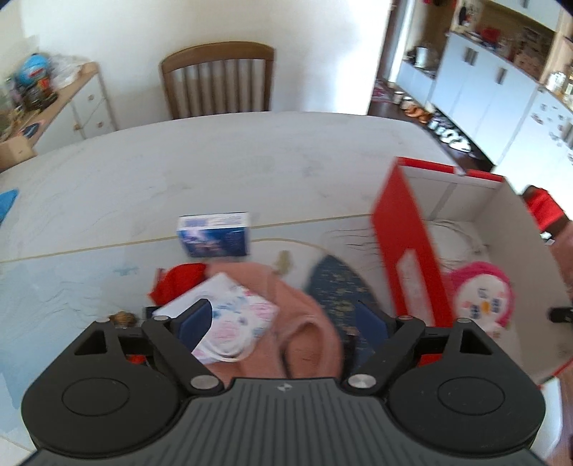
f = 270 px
Input: Determine whether the small blue carton at (215,235) is located at a distance greater than 490 millimeters from the camera. Return a boolean.
Output: False
Input: The white patterned packet at (229,319) to the table at (215,161), how far?
Output: 274 millimeters
Input: Is it the table at (215,161) or the white patterned packet at (229,319) that's closer to the camera?
Output: The white patterned packet
Input: What's the depth to point (210,217)?
Output: 279 millimeters
Input: For this image, determine the depth of point (497,249).
Output: 315 millimeters
Input: what depth is the pink cloth at (297,315) at
Output: 241 millimeters
Input: From where the camera sits, does point (125,44) lie nearer than point (83,389)? Return a boolean.
Output: False
